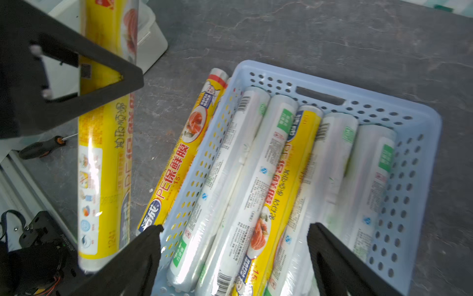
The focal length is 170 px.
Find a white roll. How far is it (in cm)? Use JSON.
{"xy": [239, 223], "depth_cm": 23.0}
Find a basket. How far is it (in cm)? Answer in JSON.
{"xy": [416, 122], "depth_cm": 20.2}
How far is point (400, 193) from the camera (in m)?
0.194
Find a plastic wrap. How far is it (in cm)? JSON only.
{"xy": [316, 200], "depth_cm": 22.2}
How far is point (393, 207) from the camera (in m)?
0.197
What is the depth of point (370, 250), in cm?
20.4
